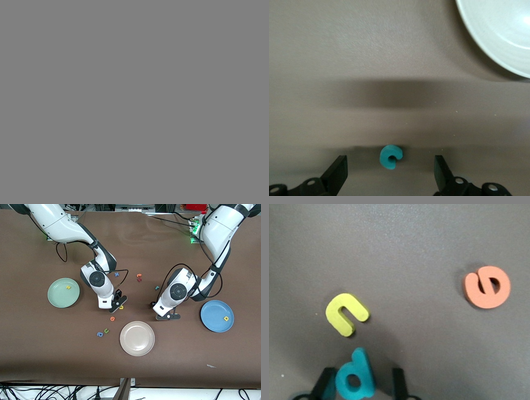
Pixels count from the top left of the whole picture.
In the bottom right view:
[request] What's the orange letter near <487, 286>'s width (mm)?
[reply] I'd put it at 27 millimeters.
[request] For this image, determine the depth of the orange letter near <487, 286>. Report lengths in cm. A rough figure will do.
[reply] Roughly 14 centimeters.
